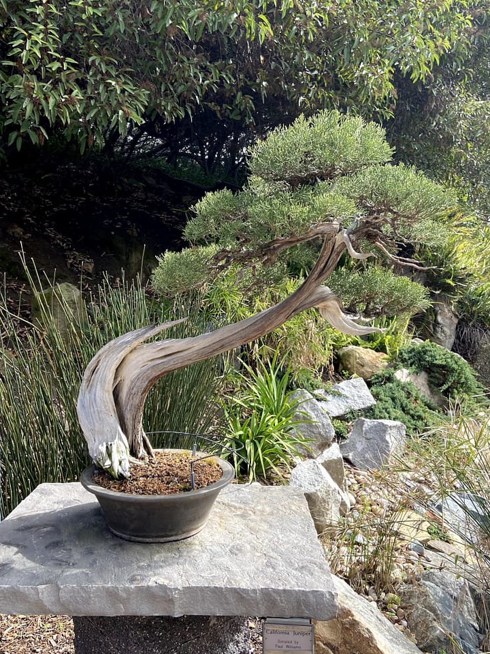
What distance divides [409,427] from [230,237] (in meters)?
2.78

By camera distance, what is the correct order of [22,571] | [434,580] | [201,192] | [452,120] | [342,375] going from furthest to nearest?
[201,192]
[452,120]
[342,375]
[434,580]
[22,571]

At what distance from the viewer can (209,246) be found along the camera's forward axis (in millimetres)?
1902

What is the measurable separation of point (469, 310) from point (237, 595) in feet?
17.0

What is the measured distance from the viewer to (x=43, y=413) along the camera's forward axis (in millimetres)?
2119

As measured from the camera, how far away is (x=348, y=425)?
389 centimetres

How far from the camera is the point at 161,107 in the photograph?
4.14 metres

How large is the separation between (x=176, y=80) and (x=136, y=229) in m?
2.12

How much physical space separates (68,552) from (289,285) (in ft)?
10.3

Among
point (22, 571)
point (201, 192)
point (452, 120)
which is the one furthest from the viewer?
point (201, 192)

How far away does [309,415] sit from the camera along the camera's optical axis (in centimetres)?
345

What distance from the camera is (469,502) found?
2.95 meters

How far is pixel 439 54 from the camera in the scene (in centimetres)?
488

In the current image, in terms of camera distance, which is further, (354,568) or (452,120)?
(452,120)

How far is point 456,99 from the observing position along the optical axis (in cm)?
580

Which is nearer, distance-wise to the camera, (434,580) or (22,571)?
(22,571)

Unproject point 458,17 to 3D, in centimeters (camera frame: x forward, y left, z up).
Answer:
(471, -189, 274)

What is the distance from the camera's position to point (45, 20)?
3.23 metres

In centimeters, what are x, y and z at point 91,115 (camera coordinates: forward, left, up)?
(331, 96, 133)

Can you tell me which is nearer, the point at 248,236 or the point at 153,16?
the point at 248,236

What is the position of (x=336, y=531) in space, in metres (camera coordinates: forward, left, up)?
(2.50, -0.43, -0.96)

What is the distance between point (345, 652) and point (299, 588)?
767 millimetres

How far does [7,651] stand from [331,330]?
3.21 metres
